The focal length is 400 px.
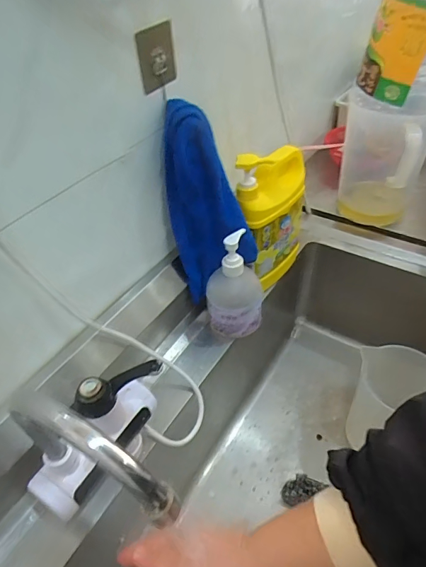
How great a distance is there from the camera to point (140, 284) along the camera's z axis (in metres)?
0.603

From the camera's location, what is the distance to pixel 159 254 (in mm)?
606

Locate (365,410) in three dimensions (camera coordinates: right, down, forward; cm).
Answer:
(26.8, 22.3, 70.7)

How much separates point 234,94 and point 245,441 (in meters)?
0.630

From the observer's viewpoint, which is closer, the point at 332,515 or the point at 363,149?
the point at 332,515

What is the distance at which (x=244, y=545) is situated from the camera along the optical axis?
13.10 inches

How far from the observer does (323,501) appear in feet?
1.032

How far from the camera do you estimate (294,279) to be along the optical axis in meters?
0.940

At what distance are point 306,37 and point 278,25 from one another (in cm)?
8.1

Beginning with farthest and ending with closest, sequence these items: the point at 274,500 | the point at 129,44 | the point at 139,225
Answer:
the point at 274,500 > the point at 139,225 > the point at 129,44

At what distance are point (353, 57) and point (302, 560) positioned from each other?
4.010ft

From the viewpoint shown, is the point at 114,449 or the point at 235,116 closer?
the point at 114,449

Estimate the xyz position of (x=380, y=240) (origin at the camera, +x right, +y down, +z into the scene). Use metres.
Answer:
(0.343, -0.089, 0.825)

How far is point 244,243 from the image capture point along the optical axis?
59.8 centimetres

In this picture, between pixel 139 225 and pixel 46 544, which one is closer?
pixel 46 544

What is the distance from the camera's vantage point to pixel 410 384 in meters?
0.699

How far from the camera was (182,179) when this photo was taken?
1.746ft

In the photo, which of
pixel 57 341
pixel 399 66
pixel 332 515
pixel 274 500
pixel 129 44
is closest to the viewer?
pixel 332 515

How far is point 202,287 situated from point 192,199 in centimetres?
15.8

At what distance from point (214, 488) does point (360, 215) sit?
0.611 m

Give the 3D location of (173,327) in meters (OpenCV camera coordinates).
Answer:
(-0.064, 0.072, 0.659)

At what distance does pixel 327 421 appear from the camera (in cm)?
82.3

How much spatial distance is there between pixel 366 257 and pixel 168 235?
0.424 metres
